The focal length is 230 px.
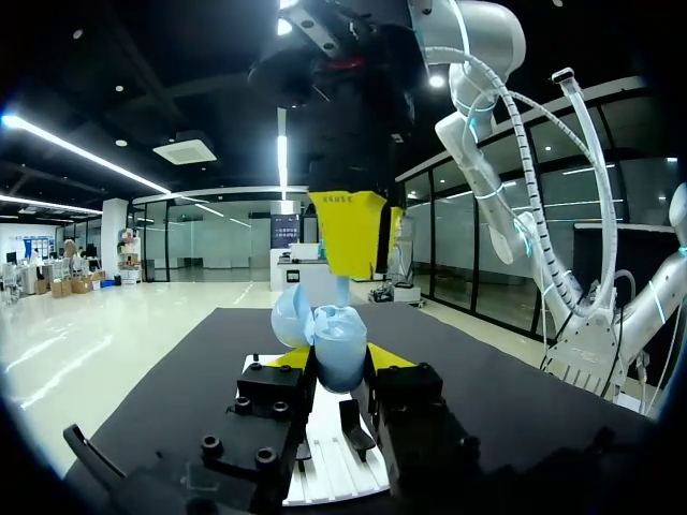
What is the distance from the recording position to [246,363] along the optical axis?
343mm

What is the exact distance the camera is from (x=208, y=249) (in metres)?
4.512

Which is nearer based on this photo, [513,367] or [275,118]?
[513,367]

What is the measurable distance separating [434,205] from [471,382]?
12.006 ft

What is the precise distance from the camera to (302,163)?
14.083ft

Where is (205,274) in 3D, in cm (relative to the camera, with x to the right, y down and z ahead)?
(-324.7, 29.4, 446.6)

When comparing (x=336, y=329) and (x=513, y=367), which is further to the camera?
(x=513, y=367)

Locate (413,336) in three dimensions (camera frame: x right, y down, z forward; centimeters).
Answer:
(15.6, 17.6, 49.4)

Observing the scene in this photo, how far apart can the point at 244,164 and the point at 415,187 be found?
139.40 inches

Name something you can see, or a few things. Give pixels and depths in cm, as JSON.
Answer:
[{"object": "pale blue earbud case", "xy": [341, 348], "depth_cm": 9.7}]

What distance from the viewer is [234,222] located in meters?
4.659

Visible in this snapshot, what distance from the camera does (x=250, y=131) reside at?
9.730ft

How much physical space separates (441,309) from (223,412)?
2.985 metres

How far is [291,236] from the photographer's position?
433.4cm

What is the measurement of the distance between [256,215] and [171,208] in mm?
2476

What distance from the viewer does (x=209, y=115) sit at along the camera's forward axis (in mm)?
2298

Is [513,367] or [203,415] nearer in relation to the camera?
[203,415]

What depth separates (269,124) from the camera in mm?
2879
